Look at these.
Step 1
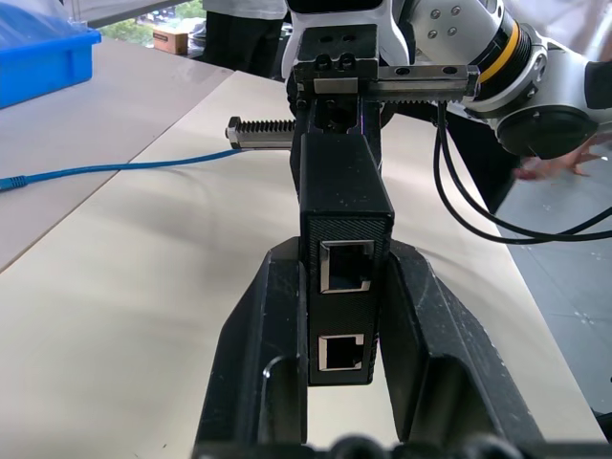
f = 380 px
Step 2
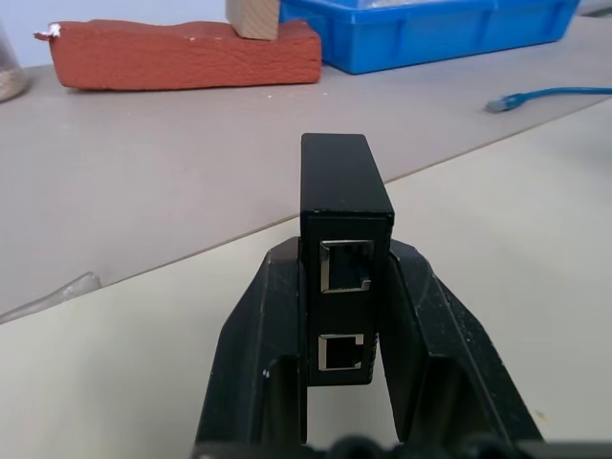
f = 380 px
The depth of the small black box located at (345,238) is three inches.
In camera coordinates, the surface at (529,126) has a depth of eleven inches.
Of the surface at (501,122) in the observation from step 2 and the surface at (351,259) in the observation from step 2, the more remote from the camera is the surface at (501,122) in the observation from step 2.
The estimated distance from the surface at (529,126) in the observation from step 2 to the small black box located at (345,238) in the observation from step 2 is eleven inches.
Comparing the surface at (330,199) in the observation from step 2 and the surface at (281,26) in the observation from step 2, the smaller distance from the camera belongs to the surface at (330,199) in the observation from step 2.
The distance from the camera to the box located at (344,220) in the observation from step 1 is three inches.
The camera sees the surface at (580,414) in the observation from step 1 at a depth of ten inches.
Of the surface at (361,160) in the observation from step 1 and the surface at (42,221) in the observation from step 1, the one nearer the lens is the surface at (361,160) in the observation from step 1.
